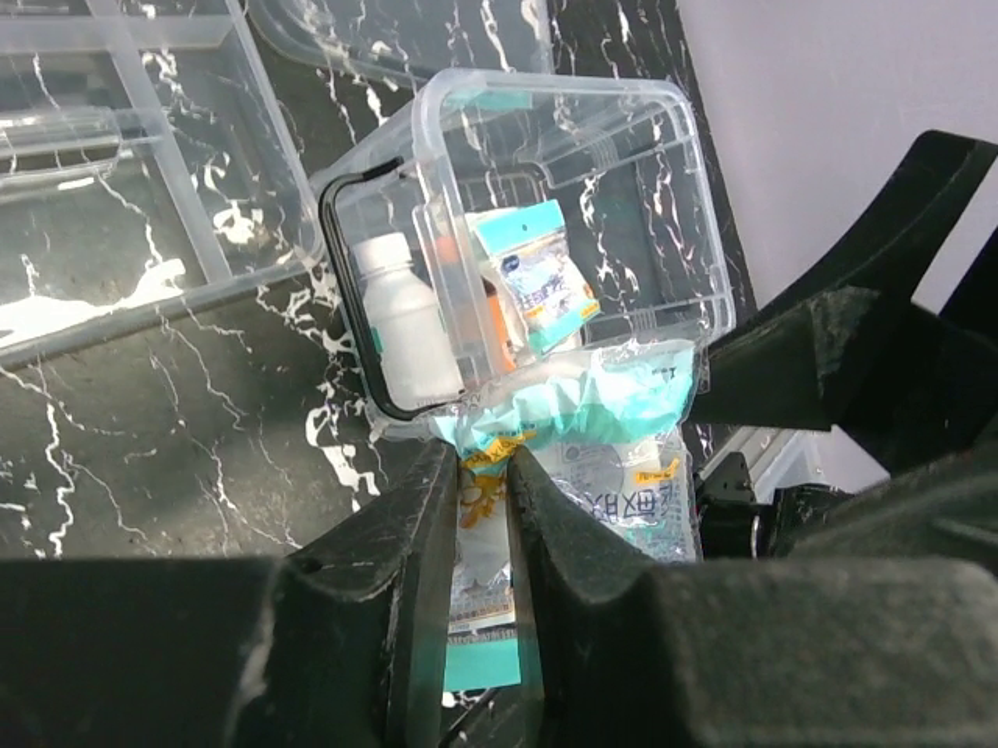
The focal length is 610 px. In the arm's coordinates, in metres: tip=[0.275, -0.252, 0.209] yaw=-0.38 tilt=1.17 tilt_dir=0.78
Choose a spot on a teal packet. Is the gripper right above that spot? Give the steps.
Teal packet: pixel (616, 452)
Going straight down, the gripper lands at: (210, 455)
Error right in the image ≈ 0.020 m
Error up in the image ≈ 0.001 m
Image right, in the arm's axes = (cos(yaw), sin(yaw)) = (cos(-0.38), sin(-0.38)) = (0.929, -0.371)
Image up, in the arm's axes = (-sin(yaw), cos(yaw)) = (0.371, 0.929)
Move = error right * image right + error up * image up = 0.020 * (0.929, -0.371) + 0.001 * (0.371, 0.929) = (0.019, -0.006) m
New position = tip + move = (0.275, -0.252) + (0.019, -0.006) = (0.294, -0.258) m
Length of the move = sqrt(0.019^2 + (-0.006)^2) = 0.01992 m
Lined up (within 0.02 m)? 0.01992 < 0.02, so yes
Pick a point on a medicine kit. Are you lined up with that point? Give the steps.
Medicine kit: pixel (624, 156)
Going straight down, the gripper lands at: (210, 455)
Error right in the image ≈ 0.225 m
Error up in the image ≈ 0.201 m
Image right, in the arm's axes = (cos(yaw), sin(yaw)) = (cos(-0.38), sin(-0.38)) = (0.929, -0.371)
Image up, in the arm's axes = (-sin(yaw), cos(yaw)) = (0.371, 0.929)
Move = error right * image right + error up * image up = 0.225 * (0.929, -0.371) + 0.201 * (0.371, 0.929) = (0.284, 0.103) m
New position = tip + move = (0.275, -0.252) + (0.284, 0.103) = (0.559, -0.149) m
Length of the move = sqrt(0.284^2 + 0.103^2) = 0.302 m
Lined up (within 0.02 m)? 0.302 >= 0.02, so no
